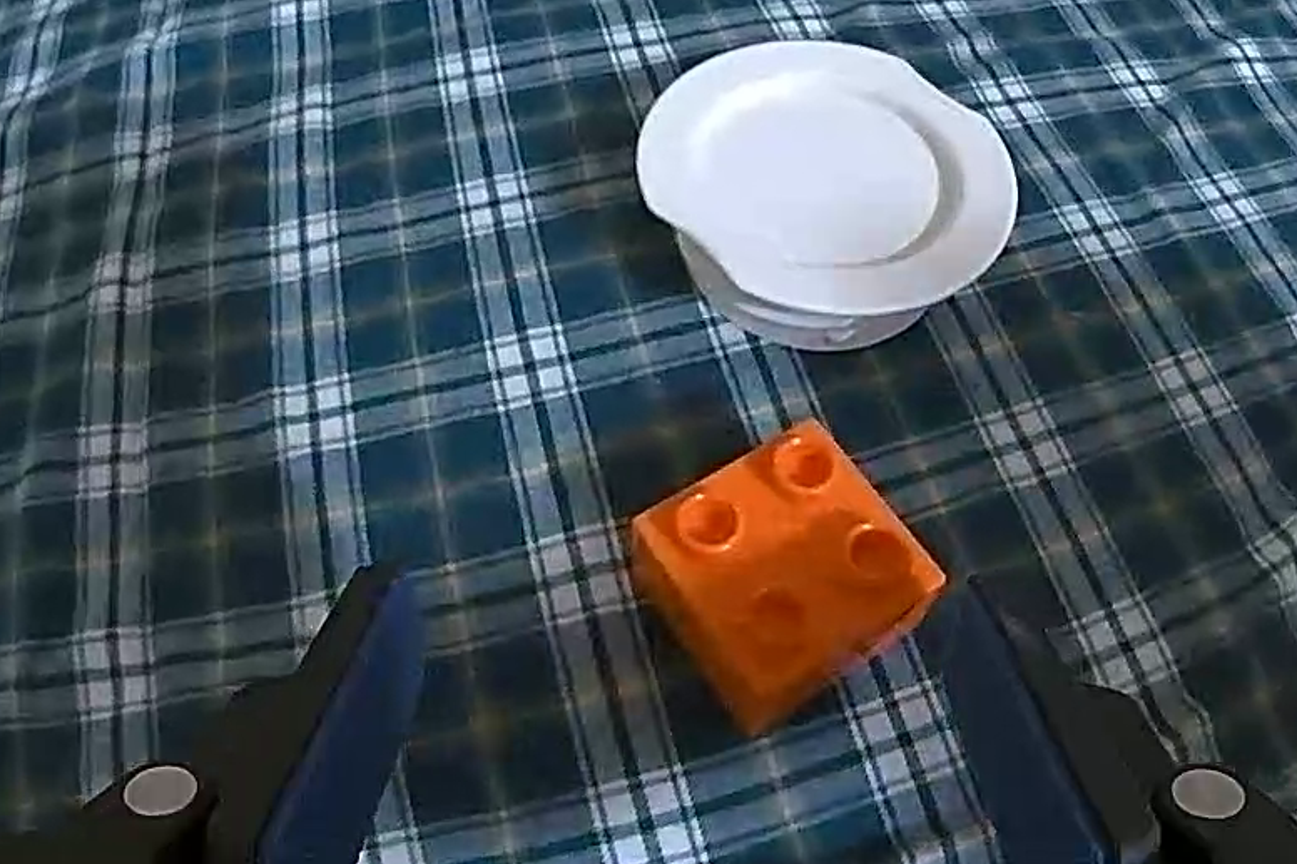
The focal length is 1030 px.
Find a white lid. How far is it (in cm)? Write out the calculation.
Position in the image: (824, 209)
Endpoints: (639, 179), (1013, 179)
Apparent size = 1013 − 639 = 374 px
Physical size ≈ 6.5 cm
Distance = focal length × physical size ÷ apparent size = 1030 × 6.5 ÷ 374 = 17.9 cm
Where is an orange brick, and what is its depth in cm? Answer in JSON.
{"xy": [786, 592], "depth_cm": 13.2}
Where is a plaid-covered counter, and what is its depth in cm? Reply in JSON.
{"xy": [7, 273], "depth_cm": 18.4}
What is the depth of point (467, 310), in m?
0.18
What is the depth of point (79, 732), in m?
0.13
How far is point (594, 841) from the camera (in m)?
0.13
